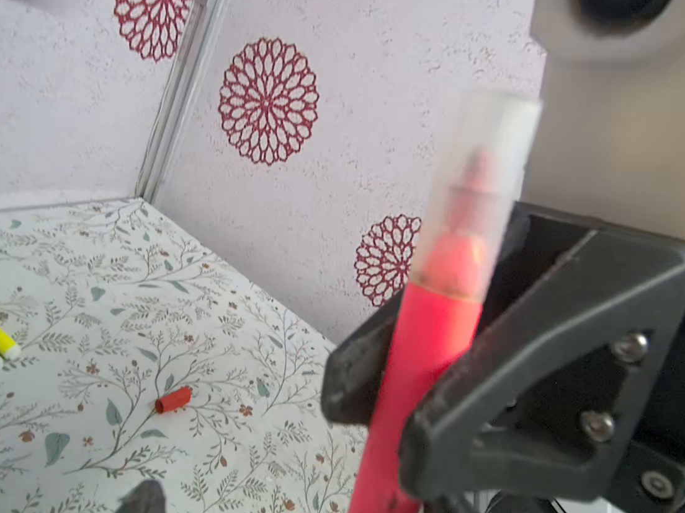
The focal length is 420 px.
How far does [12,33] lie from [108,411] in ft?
1.533

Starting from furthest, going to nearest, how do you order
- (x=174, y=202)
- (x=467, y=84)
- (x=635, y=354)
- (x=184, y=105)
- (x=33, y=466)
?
(x=174, y=202) → (x=184, y=105) → (x=467, y=84) → (x=33, y=466) → (x=635, y=354)

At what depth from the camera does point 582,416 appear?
0.375 ft

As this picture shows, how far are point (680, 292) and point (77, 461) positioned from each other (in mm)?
427

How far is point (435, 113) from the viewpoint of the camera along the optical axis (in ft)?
2.192

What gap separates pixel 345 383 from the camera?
0.294 ft

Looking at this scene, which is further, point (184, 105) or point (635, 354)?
point (184, 105)

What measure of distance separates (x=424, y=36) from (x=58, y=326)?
24.63 inches

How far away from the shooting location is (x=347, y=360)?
0.296 ft

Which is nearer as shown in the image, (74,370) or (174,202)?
(74,370)

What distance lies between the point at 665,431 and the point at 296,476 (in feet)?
1.354

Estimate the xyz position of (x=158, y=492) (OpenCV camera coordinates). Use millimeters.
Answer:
(-37, 44, 80)

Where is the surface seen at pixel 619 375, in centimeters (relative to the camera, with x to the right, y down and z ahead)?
(6.6, 2.7, 10.9)

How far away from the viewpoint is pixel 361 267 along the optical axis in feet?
2.500

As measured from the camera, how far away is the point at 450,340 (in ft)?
0.282

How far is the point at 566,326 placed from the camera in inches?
3.61

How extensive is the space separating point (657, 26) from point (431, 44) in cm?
60.9

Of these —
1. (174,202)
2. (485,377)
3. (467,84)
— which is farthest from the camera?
(174,202)

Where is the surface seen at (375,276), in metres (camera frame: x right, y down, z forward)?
(0.052, 0.033, 0.756)

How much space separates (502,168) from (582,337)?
0.040 meters

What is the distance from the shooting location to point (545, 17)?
112mm

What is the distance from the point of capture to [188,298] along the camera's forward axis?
625 mm
